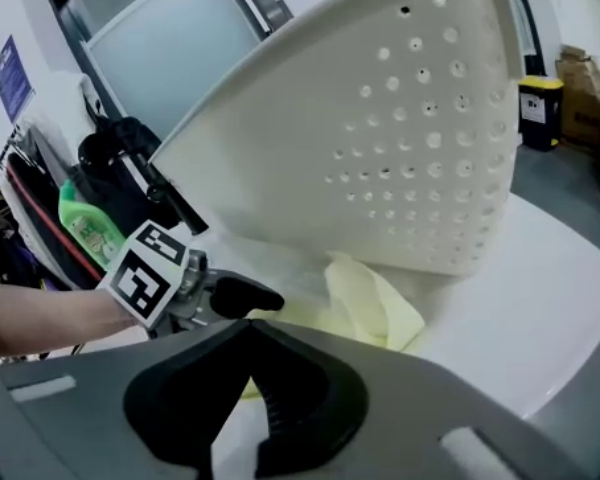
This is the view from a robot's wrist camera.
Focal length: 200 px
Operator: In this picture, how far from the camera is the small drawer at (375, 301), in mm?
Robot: The camera can't see the small drawer from here.
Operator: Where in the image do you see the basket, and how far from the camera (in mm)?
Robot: (385, 128), 70 mm
